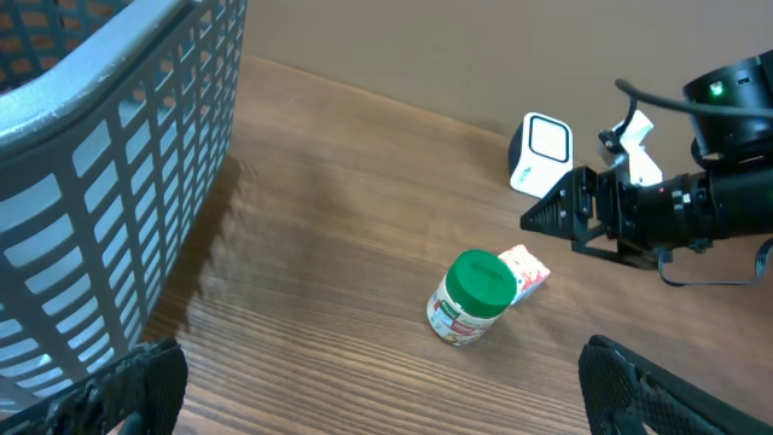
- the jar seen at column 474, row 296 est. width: 6 centimetres
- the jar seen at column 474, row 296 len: 10 centimetres
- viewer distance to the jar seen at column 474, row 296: 36 centimetres
